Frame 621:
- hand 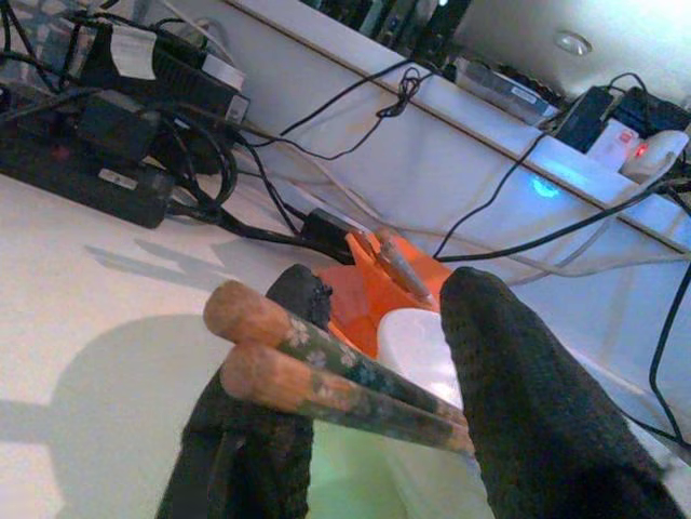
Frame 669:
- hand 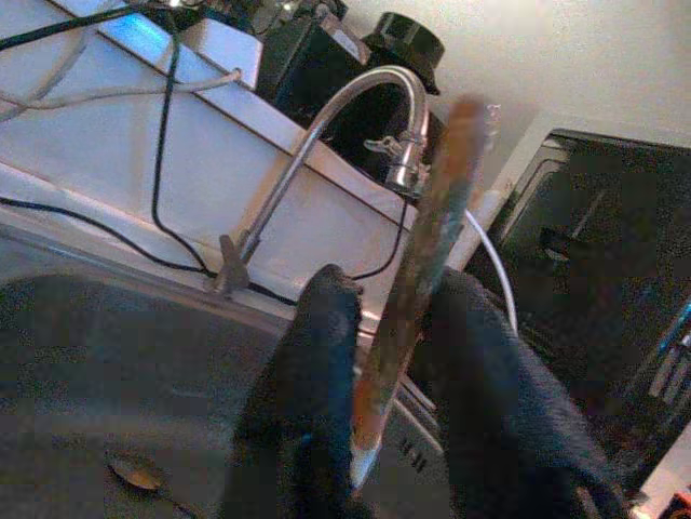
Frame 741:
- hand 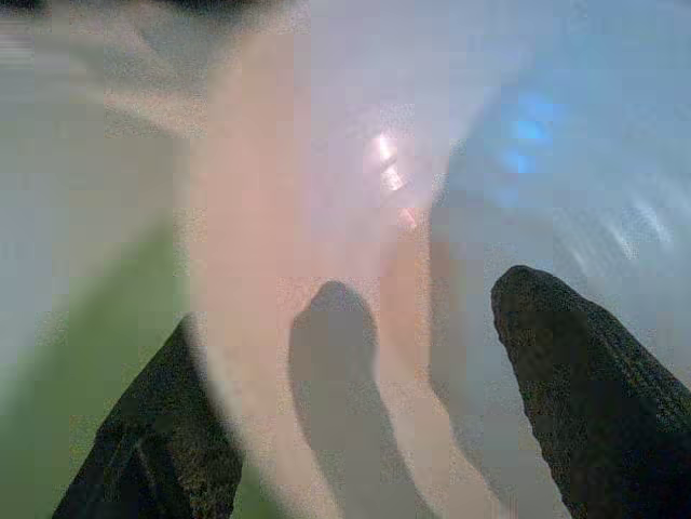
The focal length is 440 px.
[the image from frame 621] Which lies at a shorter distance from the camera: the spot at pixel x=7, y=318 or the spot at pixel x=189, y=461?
the spot at pixel x=189, y=461
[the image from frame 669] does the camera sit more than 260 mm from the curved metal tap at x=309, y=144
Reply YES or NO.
YES
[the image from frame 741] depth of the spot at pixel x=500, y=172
approx. 155 mm
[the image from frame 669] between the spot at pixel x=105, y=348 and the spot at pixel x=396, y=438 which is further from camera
the spot at pixel x=396, y=438
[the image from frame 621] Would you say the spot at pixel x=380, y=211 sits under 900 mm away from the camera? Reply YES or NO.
YES
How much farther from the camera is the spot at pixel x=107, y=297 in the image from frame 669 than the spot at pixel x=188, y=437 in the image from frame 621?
379 mm
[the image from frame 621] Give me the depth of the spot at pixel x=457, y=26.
approx. 554 mm
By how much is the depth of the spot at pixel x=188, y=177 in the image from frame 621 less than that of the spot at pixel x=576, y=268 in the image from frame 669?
138 mm
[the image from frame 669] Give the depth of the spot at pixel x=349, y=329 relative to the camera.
approx. 80 mm
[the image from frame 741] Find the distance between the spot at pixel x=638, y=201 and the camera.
approx. 147 mm
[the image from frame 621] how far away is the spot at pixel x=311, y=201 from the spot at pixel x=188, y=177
approx. 178 mm
